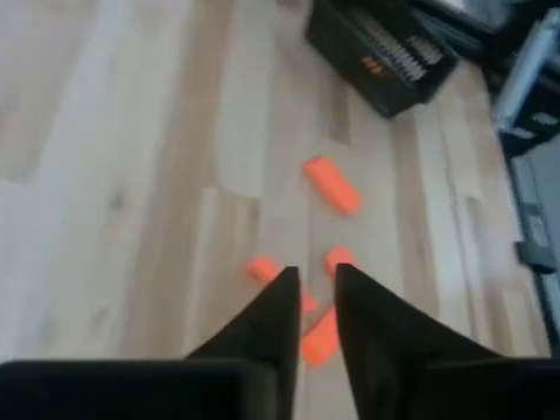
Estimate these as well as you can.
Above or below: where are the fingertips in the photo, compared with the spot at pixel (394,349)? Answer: above
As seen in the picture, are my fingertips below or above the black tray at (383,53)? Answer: below
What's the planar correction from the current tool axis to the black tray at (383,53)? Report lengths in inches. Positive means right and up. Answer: +3.2, +3.0
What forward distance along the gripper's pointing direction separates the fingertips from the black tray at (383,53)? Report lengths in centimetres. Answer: 29.6
